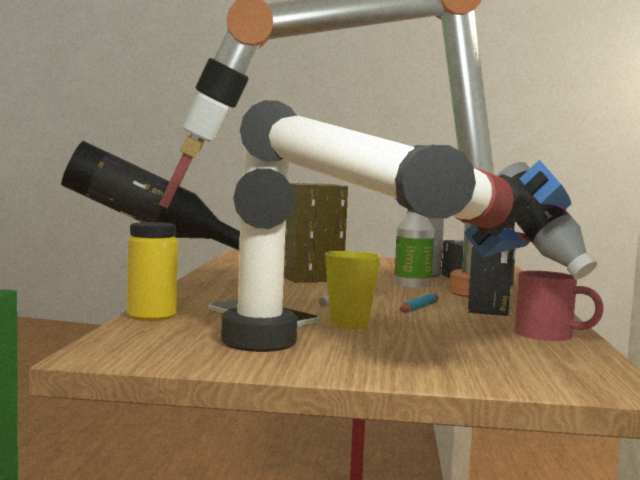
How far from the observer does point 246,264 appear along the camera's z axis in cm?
84.1

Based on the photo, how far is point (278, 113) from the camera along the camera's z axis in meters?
0.808

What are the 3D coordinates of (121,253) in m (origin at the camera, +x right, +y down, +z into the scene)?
(-1.240, 0.084, 4.748)

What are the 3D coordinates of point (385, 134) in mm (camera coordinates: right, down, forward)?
(369, -594, 4282)

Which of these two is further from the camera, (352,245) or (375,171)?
(352,245)

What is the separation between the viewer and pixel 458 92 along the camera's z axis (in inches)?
46.81

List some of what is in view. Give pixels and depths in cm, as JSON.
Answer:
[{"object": "box", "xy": [314, 230], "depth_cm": 128.2}, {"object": "jar", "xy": [152, 271], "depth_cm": 94.4}]

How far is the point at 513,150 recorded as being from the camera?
4125mm

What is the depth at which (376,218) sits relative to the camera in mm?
4342

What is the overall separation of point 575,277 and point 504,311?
0.243m

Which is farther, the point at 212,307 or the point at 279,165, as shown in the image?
the point at 212,307

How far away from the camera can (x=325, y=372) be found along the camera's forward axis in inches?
30.13

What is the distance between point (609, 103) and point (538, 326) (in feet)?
11.122

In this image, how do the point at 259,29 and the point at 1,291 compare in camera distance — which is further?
the point at 1,291

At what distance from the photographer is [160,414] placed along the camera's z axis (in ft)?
10.707

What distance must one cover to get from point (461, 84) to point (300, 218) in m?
0.338

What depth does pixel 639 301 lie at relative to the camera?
1580mm

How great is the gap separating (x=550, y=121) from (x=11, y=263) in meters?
3.448
